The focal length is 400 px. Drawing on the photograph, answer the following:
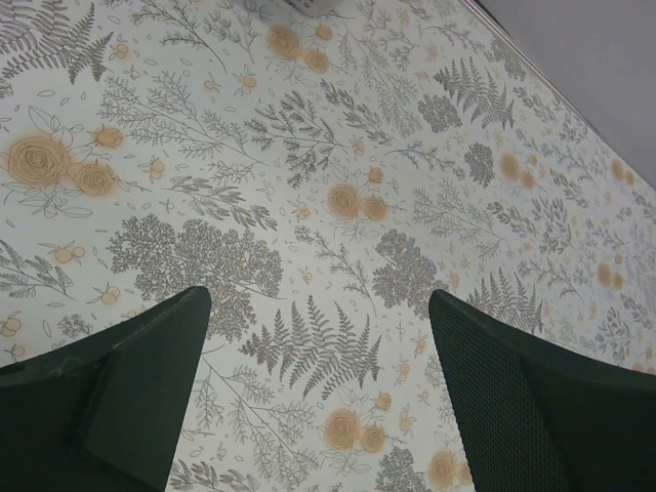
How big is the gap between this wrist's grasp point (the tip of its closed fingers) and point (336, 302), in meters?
0.273

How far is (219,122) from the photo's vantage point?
1.264 ft

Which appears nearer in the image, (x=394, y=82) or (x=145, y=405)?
(x=145, y=405)

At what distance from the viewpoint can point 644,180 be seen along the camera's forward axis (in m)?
0.741

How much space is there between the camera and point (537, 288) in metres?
0.568

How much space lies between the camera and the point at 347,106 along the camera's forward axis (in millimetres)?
456

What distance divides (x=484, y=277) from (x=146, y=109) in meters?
0.436

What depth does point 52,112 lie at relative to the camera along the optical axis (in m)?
0.322

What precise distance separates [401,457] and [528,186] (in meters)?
0.415

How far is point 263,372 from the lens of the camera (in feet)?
1.233

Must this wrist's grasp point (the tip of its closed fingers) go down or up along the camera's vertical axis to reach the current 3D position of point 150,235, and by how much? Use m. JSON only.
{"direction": "up", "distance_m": 0.030}

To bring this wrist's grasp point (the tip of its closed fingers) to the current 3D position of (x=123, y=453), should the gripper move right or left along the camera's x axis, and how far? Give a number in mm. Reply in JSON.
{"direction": "left", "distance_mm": 42}

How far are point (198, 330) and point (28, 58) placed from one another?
319mm

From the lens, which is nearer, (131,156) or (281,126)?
(131,156)

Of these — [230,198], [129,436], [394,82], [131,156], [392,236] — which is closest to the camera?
[129,436]

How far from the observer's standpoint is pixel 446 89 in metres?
0.532

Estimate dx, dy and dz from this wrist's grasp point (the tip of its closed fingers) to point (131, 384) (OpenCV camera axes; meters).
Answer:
(-0.041, 0.013, -0.059)

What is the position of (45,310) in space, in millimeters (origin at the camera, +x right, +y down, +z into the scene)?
(-210, 46, 304)

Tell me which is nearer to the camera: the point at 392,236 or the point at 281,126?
the point at 281,126

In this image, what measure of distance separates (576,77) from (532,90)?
97 millimetres

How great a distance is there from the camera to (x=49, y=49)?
0.327m

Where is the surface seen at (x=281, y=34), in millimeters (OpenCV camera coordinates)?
(-41, -231, 427)

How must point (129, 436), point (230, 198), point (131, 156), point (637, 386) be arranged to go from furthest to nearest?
1. point (230, 198)
2. point (131, 156)
3. point (129, 436)
4. point (637, 386)

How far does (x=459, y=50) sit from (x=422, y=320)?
1.236ft

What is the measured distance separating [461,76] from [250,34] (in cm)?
30.1

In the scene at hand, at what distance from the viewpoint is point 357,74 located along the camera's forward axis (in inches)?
18.40

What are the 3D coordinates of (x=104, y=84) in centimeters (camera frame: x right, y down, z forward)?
(-18.6, -14.2, 34.2)
